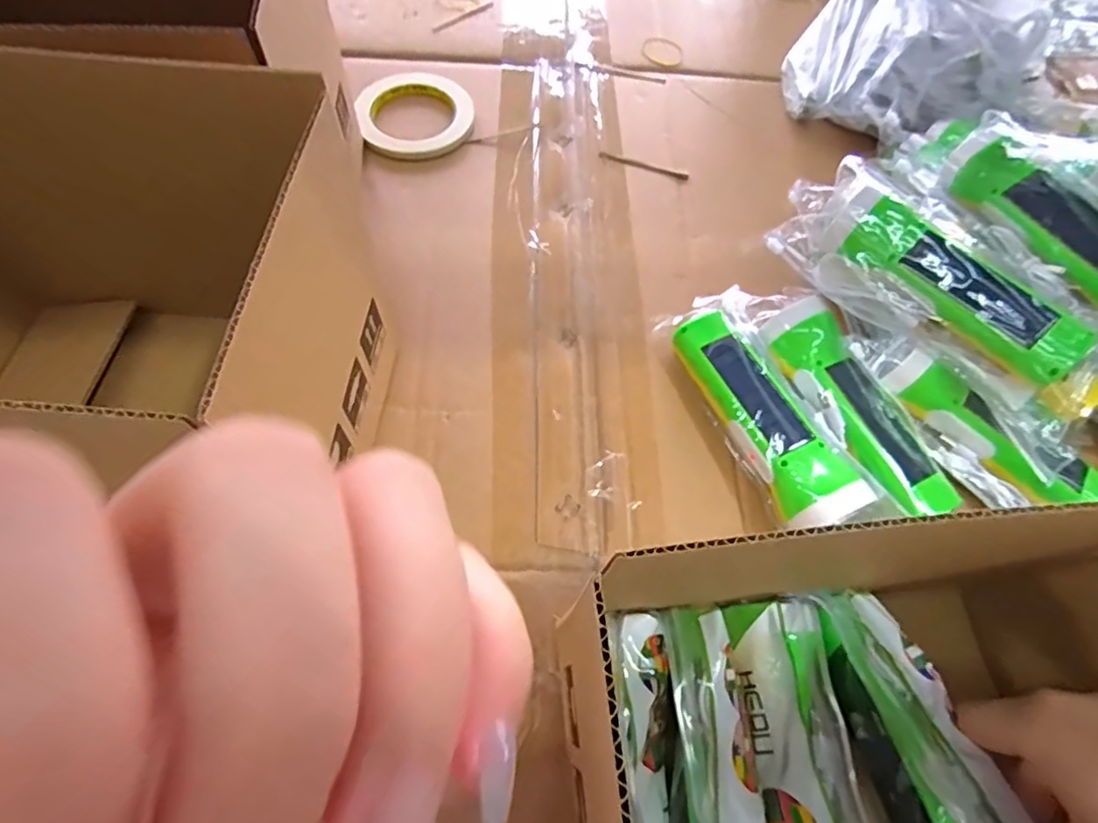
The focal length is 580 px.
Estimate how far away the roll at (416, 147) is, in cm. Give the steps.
Opposite edges: (356, 114), (475, 114)
Physical size ≈ 11.3 cm
Size in pixels = 475 − 356 = 119 px
Depth = focal length × physical size ÷ size in pixels = 580 × 11.3 ÷ 119 = 55.1 cm
